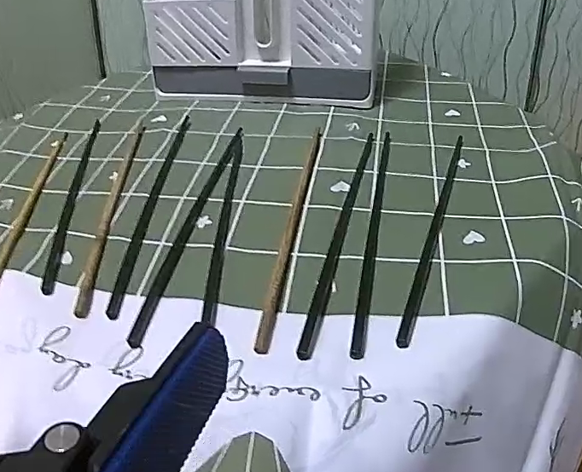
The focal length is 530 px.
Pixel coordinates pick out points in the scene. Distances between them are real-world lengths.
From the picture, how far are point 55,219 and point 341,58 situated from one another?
29.8 centimetres

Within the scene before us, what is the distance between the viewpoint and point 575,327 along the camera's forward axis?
0.337 meters

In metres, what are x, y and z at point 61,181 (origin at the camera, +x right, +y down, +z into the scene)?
(-0.209, -0.042, 0.437)

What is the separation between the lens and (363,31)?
46.0cm

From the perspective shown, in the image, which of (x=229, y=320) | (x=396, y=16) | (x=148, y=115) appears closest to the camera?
(x=229, y=320)

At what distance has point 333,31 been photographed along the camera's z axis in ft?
1.525

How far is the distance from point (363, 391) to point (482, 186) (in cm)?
21.7

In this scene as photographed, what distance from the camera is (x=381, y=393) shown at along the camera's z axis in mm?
258

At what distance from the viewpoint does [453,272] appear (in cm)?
32.5

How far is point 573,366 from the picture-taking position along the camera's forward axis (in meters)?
0.334

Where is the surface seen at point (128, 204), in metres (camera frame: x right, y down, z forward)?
(-0.131, -0.022, 0.404)

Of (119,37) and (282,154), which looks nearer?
(282,154)

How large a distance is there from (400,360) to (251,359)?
8.2 centimetres

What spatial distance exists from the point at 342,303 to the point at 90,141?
31.6 cm

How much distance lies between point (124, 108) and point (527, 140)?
1.375 feet

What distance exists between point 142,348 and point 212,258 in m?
0.082

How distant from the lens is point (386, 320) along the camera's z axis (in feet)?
0.989

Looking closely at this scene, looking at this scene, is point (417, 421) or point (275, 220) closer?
point (417, 421)

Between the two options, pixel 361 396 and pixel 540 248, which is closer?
pixel 361 396

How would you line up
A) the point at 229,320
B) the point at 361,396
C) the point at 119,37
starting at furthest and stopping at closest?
the point at 119,37
the point at 229,320
the point at 361,396

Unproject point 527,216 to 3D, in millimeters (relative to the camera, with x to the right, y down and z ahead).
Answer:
(174, -13, 361)

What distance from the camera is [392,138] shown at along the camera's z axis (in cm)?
46.2

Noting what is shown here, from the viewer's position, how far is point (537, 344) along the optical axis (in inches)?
12.11
